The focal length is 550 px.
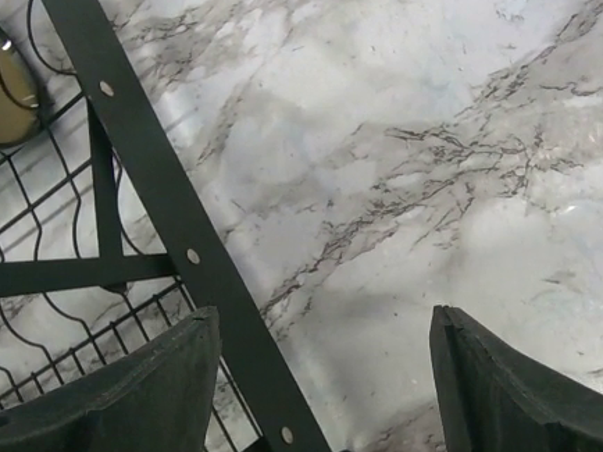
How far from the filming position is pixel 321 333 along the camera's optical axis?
30.4 centimetres

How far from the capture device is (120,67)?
1.022 feet

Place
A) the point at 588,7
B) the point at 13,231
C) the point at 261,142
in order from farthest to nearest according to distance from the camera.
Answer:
the point at 13,231 > the point at 261,142 > the point at 588,7

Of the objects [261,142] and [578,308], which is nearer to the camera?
[578,308]

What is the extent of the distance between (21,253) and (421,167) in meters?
0.28

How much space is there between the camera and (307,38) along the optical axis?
0.30 m

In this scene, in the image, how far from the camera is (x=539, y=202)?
0.856ft

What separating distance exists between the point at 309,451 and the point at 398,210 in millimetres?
130

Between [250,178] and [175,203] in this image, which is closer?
[175,203]

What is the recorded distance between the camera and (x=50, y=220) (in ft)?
1.22

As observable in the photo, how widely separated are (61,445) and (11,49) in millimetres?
369

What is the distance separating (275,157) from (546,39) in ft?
0.50

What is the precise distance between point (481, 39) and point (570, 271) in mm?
124

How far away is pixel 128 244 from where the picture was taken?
1.154 ft

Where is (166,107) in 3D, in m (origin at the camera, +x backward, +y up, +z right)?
(-0.340, 0.071, -0.081)

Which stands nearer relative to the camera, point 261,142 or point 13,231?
point 261,142

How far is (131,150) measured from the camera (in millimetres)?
280

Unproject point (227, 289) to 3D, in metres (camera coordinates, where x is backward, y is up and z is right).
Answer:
(-0.279, -0.033, -0.037)

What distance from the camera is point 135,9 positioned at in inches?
13.62

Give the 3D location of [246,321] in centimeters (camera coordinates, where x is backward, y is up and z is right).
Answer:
(-27.8, -4.9, -2.7)

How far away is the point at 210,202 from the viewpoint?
0.33m

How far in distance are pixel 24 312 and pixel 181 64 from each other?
200 millimetres

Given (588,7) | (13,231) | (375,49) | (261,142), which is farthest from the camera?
(13,231)
